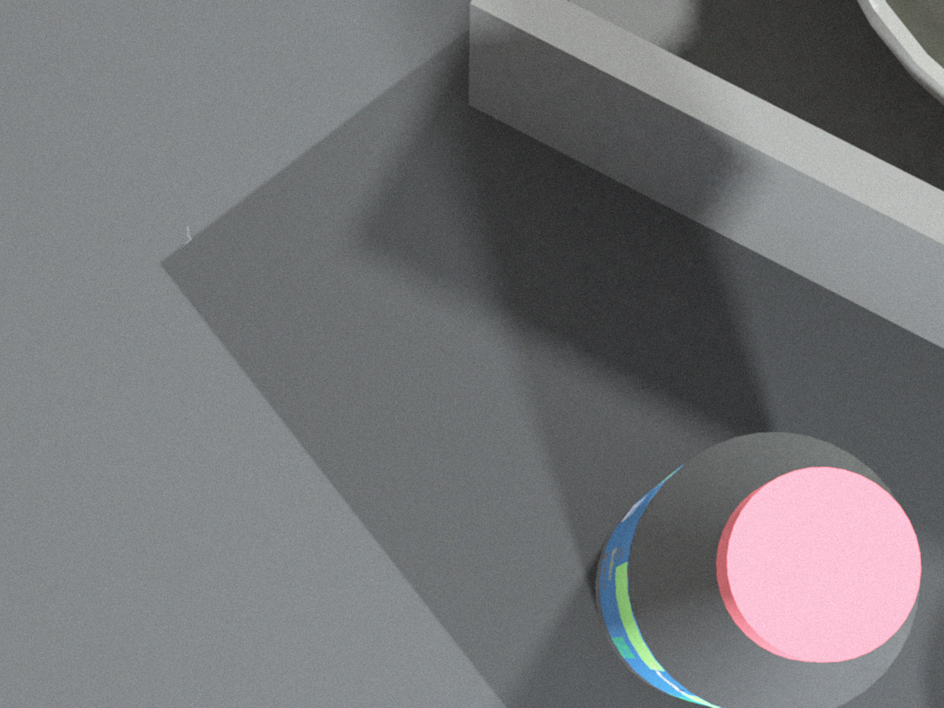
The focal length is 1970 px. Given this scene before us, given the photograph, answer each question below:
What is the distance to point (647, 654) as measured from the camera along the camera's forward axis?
0.370m

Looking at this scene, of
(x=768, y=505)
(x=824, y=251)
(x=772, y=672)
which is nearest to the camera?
(x=768, y=505)

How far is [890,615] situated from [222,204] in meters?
0.216

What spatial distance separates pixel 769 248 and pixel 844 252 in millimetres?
30

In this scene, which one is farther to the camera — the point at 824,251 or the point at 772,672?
the point at 824,251

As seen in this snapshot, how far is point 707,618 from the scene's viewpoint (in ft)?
1.076

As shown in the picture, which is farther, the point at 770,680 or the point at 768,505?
the point at 770,680

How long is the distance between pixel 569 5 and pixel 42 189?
144 millimetres

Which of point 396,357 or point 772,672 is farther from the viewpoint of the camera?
point 396,357

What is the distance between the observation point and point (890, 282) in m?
0.430

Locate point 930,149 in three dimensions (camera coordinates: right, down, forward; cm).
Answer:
(10.8, -4.8, 46.3)

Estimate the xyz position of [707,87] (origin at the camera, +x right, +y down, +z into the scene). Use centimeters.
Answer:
(4.7, -5.3, 39.1)

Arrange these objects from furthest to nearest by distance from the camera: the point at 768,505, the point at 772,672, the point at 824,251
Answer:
the point at 824,251
the point at 772,672
the point at 768,505

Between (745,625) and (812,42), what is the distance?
0.661 feet

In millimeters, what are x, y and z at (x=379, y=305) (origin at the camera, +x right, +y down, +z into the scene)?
(-22, -11, 460)

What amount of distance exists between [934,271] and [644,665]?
0.331 feet

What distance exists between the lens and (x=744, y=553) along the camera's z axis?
30.4 cm

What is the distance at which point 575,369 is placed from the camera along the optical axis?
0.458m

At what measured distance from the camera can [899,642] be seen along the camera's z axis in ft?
1.128

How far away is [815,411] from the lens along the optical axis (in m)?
0.457

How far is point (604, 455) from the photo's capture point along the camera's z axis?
0.456m

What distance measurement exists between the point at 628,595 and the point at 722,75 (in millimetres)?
153

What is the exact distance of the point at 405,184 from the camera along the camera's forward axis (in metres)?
0.465
